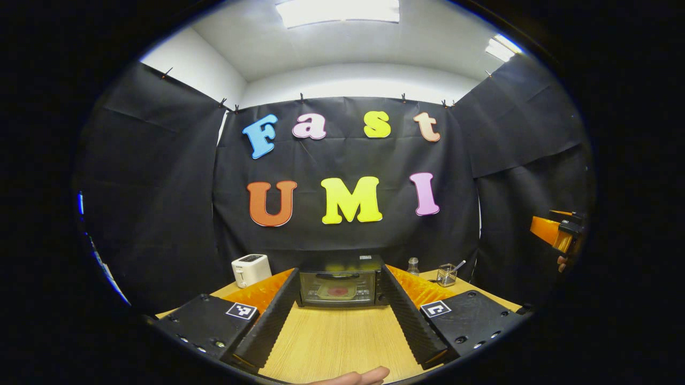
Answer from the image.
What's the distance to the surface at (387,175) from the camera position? 38.0 in
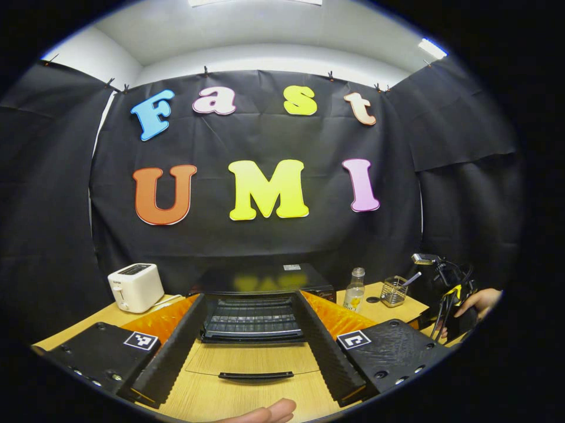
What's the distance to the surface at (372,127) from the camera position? 33.0 in
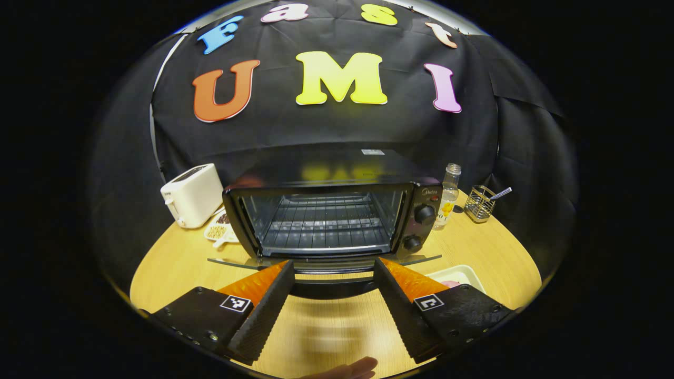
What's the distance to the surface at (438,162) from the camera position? 23.9 in
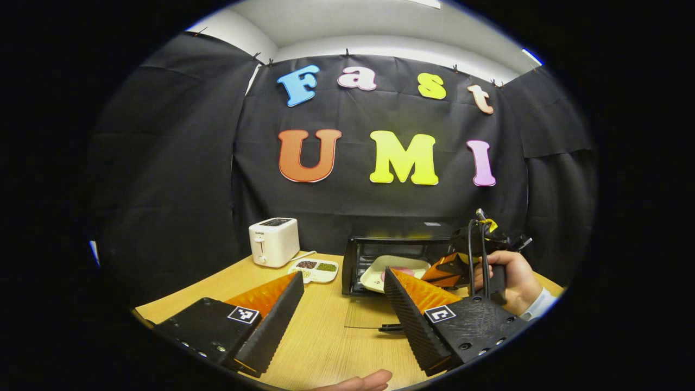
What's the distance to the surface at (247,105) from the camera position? 28.3 in
